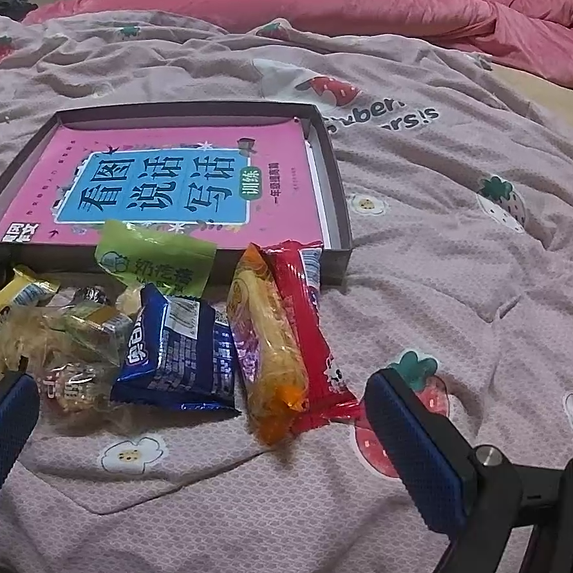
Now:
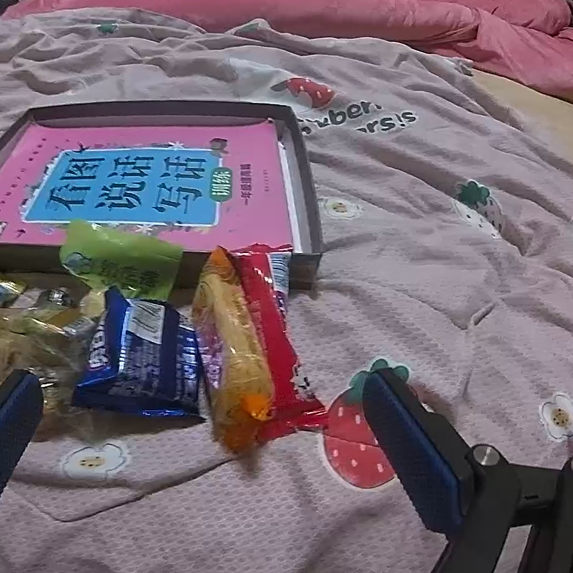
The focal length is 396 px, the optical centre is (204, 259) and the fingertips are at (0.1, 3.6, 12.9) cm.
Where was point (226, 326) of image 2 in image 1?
[262, 321]
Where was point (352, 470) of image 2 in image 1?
[384, 461]
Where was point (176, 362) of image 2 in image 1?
[212, 356]
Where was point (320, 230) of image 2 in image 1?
[349, 227]
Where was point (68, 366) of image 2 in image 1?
[107, 362]
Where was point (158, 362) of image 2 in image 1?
[195, 357]
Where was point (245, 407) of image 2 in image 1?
[281, 398]
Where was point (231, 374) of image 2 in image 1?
[267, 367]
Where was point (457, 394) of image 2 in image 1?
[484, 386]
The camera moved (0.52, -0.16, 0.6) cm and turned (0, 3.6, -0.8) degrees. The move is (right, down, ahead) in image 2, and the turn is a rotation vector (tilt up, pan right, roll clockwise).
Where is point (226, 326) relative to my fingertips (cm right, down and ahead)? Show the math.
Match in image 1: (262, 321)
Lens distortion: small
With the camera's turn undone = (262, 321) rotated by (0, -3.6, 0.8) degrees = (236, 321)
Disparity in x = 236 − 226 = 10 px
Pixels from centre = 236 − 204 = 32 px
Depth = (focal length × move right − pixels from centre × move ahead) ÷ disparity = (396 × 0.52 − 32 × 0.6) ÷ 10 = (205.92 − 19.2) ÷ 10 = 186.72 ÷ 10 = 18.7 cm
Right of the camera = (x − centre x) × depth ÷ focal length = (226 − 204) × 18.7 ÷ 396 = 1.0 cm
Down from the camera = (y − centre y) × depth ÷ focal length = (326 − 259) × 18.7 ÷ 396 = 3.2 cm
Offset = (right, down, depth) − fingertips = (1.0, 3.2, 18.7) − (0.1, 3.6, 12.9) = (0.9, -0.4, 5.8) cm
Between the fingers? no
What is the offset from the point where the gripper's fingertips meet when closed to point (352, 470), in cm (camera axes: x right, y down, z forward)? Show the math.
Match in image 1: (384, 461)
Lens distortion: too large to triangulate
Depth ≈ 16.5 cm
Right of the camera ≈ 7.3 cm
Down from the camera ≈ 10.4 cm
Offset = (right, down, depth) − fingertips = (7.3, 10.4, 16.5) − (0.1, 3.6, 12.9) = (7.2, 6.8, 3.6) cm
Between the fingers? no
